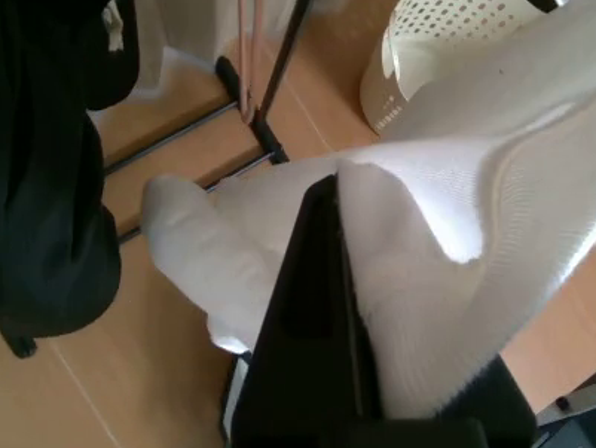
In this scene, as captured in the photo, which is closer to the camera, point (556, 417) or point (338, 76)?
point (556, 417)

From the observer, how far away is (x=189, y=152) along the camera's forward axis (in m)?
1.259

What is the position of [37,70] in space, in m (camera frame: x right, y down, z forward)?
(-0.125, -0.074, 0.235)

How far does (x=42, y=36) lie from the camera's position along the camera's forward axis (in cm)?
25.6

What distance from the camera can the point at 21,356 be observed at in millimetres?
1137

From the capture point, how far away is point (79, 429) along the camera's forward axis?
45.22 inches

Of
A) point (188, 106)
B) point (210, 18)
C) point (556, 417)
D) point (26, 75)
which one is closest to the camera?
point (26, 75)

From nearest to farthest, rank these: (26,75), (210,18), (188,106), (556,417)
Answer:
(26,75) → (556,417) → (210,18) → (188,106)

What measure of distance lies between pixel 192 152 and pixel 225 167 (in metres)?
0.091

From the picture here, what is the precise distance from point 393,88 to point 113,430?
3.321 feet

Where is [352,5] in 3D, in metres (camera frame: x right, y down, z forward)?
(0.162, -0.638, 1.386)

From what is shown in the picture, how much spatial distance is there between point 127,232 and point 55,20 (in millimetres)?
966

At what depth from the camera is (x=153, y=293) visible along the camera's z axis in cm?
121.4

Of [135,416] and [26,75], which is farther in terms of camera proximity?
[135,416]

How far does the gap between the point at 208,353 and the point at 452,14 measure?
3.480ft

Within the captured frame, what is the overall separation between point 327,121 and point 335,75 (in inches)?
5.44

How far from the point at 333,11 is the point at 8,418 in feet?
4.336

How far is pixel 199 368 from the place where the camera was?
47.50 inches

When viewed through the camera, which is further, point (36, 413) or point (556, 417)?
point (36, 413)

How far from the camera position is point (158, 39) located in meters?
1.140

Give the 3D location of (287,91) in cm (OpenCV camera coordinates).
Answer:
(-2.7, -36.4, 132.2)

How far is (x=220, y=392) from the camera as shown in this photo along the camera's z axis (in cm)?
120.4

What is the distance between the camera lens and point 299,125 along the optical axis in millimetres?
1318
